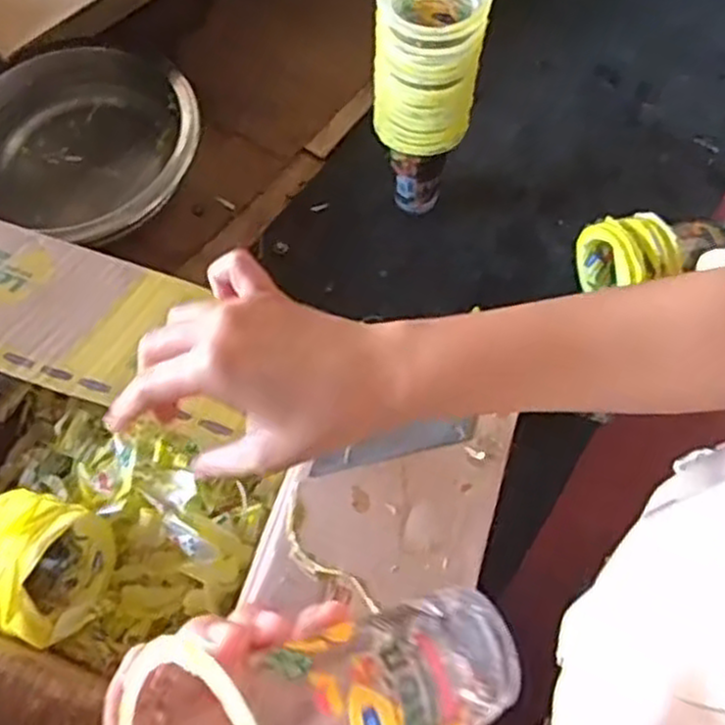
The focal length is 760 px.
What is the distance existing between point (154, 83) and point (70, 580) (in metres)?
0.440

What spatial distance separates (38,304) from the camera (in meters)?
0.492

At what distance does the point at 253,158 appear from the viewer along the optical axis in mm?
716

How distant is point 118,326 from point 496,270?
0.336m

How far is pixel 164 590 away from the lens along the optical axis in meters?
0.504

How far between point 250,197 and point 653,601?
1.661 ft

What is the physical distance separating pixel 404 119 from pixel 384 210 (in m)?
0.157

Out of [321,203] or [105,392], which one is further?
[321,203]

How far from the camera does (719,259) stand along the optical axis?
366mm

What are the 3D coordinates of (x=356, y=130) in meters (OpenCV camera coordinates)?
(-0.007, -0.230, 0.719)

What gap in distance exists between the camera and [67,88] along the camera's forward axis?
66.6 cm

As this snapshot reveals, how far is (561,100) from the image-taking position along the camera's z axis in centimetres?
71.7

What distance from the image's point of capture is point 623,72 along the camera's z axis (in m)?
0.736

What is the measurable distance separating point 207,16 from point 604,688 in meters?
0.703

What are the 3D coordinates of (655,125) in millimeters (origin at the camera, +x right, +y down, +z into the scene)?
(288, -235, 719)

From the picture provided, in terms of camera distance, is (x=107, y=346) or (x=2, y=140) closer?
(x=107, y=346)

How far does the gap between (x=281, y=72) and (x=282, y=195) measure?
0.148 m

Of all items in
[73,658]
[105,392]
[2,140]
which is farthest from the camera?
[2,140]

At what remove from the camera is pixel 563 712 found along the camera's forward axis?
0.362 m

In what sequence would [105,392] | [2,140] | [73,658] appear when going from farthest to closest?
[2,140] → [73,658] → [105,392]

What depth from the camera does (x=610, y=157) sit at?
70.0 cm

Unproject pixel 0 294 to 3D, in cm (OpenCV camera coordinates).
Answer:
(-23.5, -4.8, 49.3)

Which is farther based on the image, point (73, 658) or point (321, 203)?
point (321, 203)
